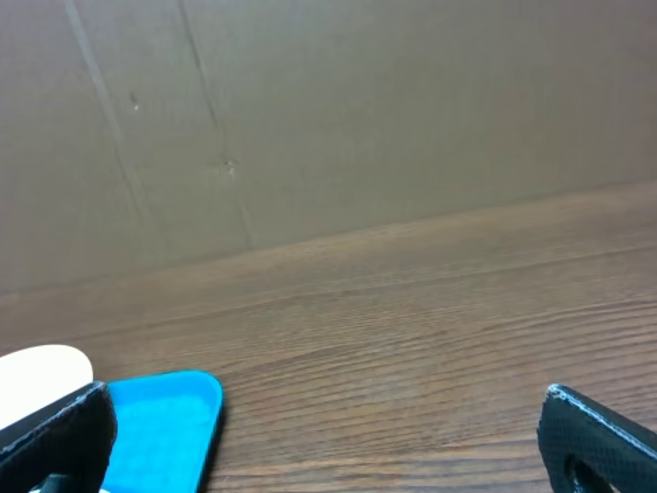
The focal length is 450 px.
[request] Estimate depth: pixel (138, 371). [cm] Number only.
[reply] 44.0
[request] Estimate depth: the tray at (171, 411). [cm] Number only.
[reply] 37.4
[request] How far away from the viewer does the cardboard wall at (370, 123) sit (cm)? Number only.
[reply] 56.4
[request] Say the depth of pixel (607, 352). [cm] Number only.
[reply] 33.2
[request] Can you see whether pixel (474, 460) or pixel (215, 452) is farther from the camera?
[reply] pixel (215, 452)
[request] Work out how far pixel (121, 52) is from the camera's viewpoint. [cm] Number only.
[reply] 53.7
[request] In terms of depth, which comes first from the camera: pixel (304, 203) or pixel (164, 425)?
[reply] pixel (164, 425)
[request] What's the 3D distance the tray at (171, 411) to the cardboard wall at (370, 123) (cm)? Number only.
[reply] 39.7
